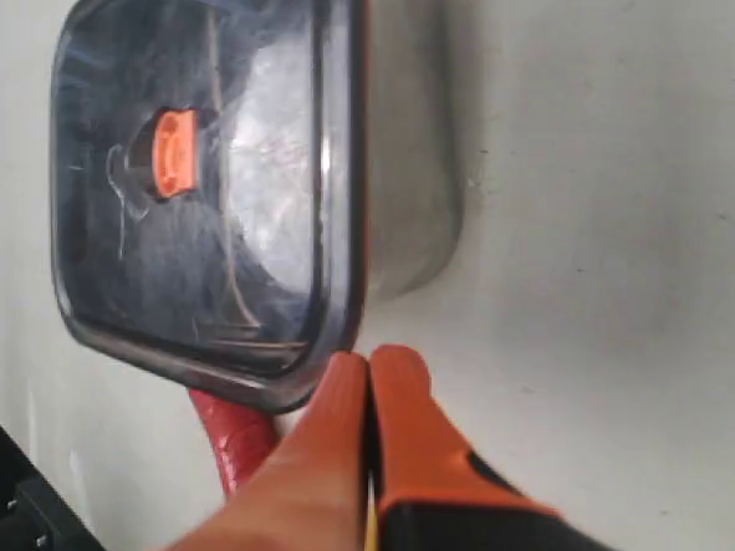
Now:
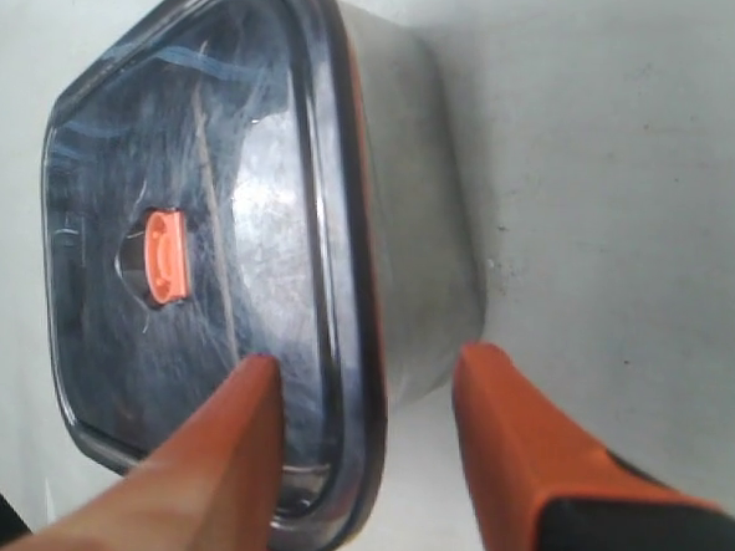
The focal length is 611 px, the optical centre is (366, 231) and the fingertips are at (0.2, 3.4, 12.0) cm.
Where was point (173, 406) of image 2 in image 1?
[172, 289]
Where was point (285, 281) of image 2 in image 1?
[288, 169]
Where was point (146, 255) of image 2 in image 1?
[154, 154]
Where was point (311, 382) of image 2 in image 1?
[306, 257]
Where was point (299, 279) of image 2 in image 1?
[301, 167]
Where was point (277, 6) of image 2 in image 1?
out of view
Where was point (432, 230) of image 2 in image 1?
[420, 145]
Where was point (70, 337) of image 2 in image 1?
[73, 234]
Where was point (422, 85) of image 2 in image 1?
[426, 15]
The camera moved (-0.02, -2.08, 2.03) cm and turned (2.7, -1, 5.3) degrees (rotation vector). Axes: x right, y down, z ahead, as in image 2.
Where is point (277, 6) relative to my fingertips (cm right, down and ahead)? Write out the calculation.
In image 1: out of view, so can't triangulate
Depth by eye ~ 14.4 cm
Right of the camera = (x - centre x) * depth / focal length = (277 - 366) * 14.4 / 611 = -2.1 cm
Down from the camera = (y - centre y) * depth / focal length = (6 - 231) * 14.4 / 611 = -5.3 cm
From the fingertips = (right, down, depth) - fingertips = (-2.1, -5.3, 14.4) - (0.2, 3.4, 12.0) = (-2.3, -8.7, 2.4) cm
If I closed now, would that point be between the fingertips? no
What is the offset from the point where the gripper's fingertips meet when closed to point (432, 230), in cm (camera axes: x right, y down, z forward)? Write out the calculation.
In image 1: (420, 145)
Lens distortion: small
Without the rotation = (420, 145) rotated by (-2.7, 1, -5.3) degrees = (424, 169)
Shift in y = 169 - 230 = -61 px
Pixels from centre = 169 - 231 = -62 px
Depth = (focal length * move down - pixels from centre * move ahead) / shift = (611 * (-2.08) - (-62) * 2.03) / (-61) = (-1270.88 - (-125.86)) / (-61) = -1145.02 / (-61) = 18.8 cm
Right of the camera = (x - centre x) * depth / focal length = (432 - 366) * 18.8 / 611 = 2.0 cm
Down from the camera = (y - centre y) * depth / focal length = (230 - 231) * 18.8 / 611 = 0.0 cm
From the fingertips = (right, down, depth) - fingertips = (2.0, 0.0, 18.8) - (0.2, 3.4, 12.0) = (1.8, -3.4, 6.8) cm
If I closed now, would that point be between the fingertips? no
